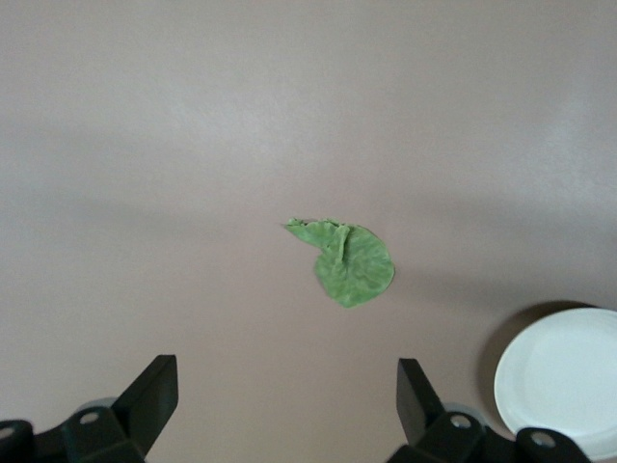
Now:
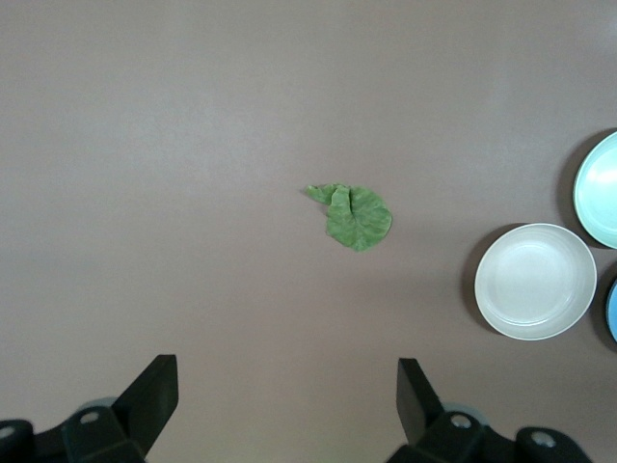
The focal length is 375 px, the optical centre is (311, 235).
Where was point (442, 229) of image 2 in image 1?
[462, 294]
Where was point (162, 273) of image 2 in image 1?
[110, 298]
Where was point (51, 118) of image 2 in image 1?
out of view
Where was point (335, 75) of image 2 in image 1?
[340, 75]
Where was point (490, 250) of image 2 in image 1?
[526, 332]
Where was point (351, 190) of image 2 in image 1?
[346, 231]
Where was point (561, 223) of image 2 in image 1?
out of view
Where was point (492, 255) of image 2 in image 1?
[527, 338]
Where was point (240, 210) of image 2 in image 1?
[205, 236]
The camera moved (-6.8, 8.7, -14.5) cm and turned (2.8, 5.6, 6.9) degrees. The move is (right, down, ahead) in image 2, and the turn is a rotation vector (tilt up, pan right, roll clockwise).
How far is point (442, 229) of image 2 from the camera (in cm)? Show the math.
Match in image 1: (462, 294)
Lens distortion: small
Without the rotation = (462, 294) rotated by (-2.8, -5.6, -6.9) degrees = (429, 295)
Disparity in y = 295 − 229 = 66 px
Pixels from centre = 295 − 235 = 60 px
Depth = (focal length × move down − pixels from centre × move ahead) / disparity = (375 × 8.7 − 60 × (-14.5)) / 66 = (3262.5 − (-870)) / 66 = 4132.5 / 66 = 62.6 cm
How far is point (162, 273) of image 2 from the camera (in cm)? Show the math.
Match in image 1: (110, 298)
Lens distortion: small
Without the rotation = (110, 298) rotated by (-2.8, -5.6, -6.9) degrees = (69, 349)
Disparity in x = 69 − 162 = -93 px
Pixels from centre = 69 − 311 = -242 px
Depth = (focal length × move right − pixels from centre × move ahead) / disparity = (375 × (-6.8) − (-242) × (-14.5)) / (-93) = (-2550 − 3509) / (-93) = -6059 / (-93) = 65.2 cm
